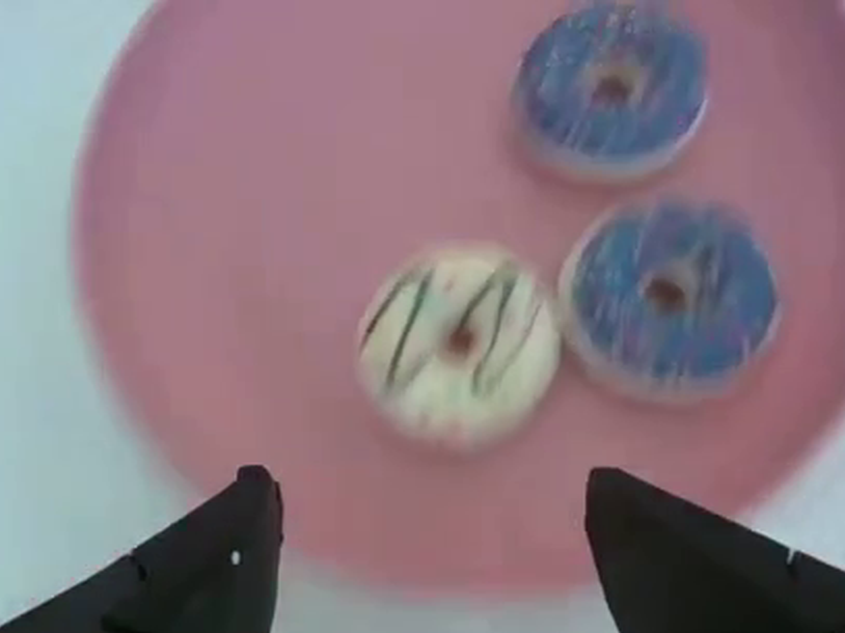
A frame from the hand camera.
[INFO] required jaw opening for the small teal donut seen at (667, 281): 46 mm
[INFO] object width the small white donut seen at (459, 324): 46 mm
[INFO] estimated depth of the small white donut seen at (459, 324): 153 mm
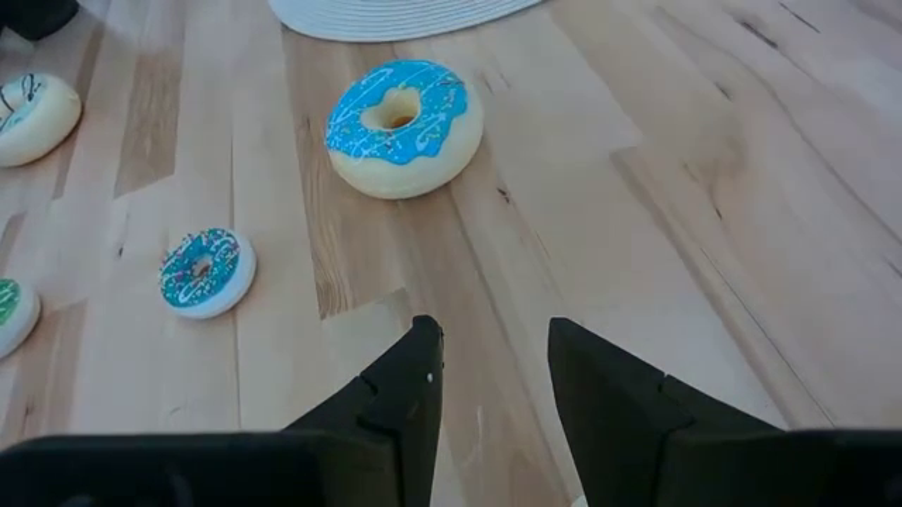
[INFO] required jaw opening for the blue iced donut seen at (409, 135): 74 mm
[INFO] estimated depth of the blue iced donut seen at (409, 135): 216 mm
